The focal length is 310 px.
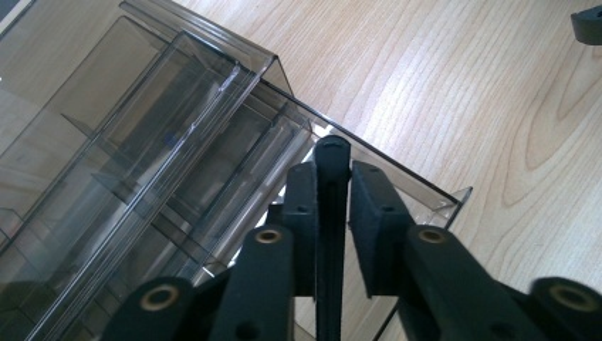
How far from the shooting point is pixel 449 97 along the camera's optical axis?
20.9 cm

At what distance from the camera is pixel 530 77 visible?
0.666 feet

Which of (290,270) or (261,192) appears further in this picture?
(261,192)

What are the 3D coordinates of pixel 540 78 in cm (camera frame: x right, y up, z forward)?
(15.7, 6.0, 20.1)

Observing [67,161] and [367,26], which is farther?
[367,26]

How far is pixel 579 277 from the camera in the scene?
17.1 centimetres

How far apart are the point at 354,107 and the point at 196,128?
0.13m

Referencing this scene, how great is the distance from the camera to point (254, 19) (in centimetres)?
25.2

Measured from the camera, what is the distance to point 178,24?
130 mm

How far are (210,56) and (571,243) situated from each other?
0.22 metres

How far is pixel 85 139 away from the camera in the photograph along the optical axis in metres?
0.21

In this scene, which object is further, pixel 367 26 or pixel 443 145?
pixel 367 26

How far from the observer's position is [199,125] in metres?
0.11

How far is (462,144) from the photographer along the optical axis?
0.655 ft

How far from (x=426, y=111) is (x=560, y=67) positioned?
3.54 inches

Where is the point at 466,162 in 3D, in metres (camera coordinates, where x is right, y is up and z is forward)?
(0.106, 0.005, 0.196)

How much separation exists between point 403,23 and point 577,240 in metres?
0.18
